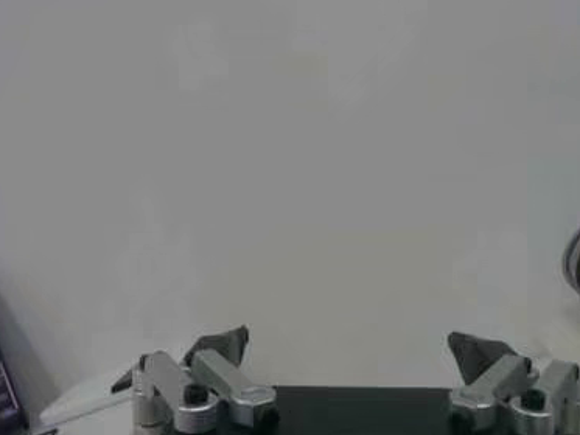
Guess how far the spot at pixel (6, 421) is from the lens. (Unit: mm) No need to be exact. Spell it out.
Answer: Seven hundred fifty millimetres.
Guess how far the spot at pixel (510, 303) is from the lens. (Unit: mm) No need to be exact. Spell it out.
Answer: Six hundred forty-three millimetres.
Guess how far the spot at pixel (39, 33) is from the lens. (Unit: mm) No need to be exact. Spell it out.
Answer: Six hundred ninety-three millimetres.
